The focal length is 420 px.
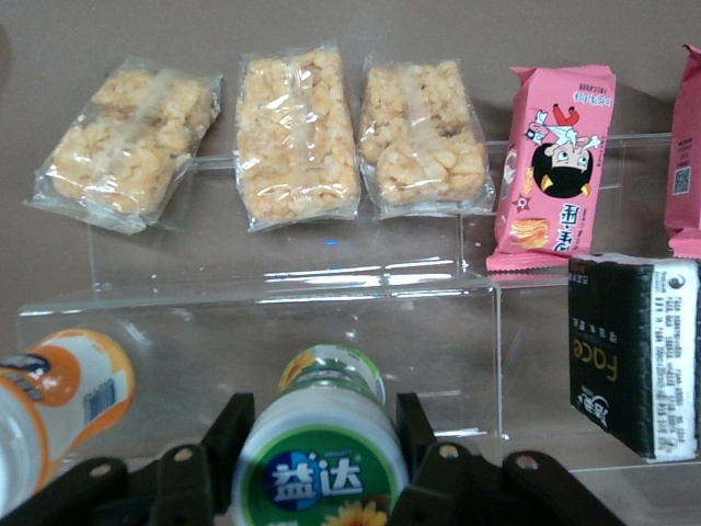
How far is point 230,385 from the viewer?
0.948 ft

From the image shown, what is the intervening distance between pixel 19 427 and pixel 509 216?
22.6cm

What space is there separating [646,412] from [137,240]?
297 millimetres

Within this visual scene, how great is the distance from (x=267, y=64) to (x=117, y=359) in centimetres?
19.1

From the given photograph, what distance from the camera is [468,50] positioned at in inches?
11.38

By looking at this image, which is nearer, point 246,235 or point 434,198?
point 434,198

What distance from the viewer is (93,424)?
16.9cm

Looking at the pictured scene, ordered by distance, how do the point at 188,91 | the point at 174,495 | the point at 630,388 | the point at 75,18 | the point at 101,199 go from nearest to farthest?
the point at 174,495
the point at 630,388
the point at 101,199
the point at 188,91
the point at 75,18

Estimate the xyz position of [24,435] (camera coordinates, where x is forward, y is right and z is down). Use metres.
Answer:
(0.128, -0.101, 0.053)

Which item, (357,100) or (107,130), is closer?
(107,130)

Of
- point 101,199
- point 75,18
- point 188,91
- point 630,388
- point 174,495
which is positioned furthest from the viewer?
point 75,18

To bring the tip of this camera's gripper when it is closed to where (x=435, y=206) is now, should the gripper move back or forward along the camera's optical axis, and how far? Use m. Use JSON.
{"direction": "forward", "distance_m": 0.082}

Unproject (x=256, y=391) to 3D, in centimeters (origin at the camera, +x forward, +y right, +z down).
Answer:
(28.9, -6.8, 8.8)

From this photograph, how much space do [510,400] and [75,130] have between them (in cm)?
32.5

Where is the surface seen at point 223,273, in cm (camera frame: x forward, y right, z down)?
(28.9, -9.0, 0.7)

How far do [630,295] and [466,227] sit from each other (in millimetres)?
141

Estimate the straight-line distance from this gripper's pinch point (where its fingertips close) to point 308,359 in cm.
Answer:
3.1

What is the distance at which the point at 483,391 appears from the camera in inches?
11.60

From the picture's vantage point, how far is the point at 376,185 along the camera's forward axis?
0.244 m

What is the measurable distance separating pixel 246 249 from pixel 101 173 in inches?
3.80

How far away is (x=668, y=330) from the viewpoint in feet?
0.501

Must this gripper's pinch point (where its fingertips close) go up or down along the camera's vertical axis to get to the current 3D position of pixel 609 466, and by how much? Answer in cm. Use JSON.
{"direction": "down", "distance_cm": 9.2}

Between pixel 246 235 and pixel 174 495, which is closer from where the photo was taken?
pixel 174 495

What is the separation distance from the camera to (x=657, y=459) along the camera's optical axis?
15.6 cm

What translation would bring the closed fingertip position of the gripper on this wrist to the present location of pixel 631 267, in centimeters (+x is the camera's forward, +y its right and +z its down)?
(0.2, 11.3, -5.2)

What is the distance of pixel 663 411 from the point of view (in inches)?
6.08

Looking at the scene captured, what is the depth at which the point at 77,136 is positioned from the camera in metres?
0.236
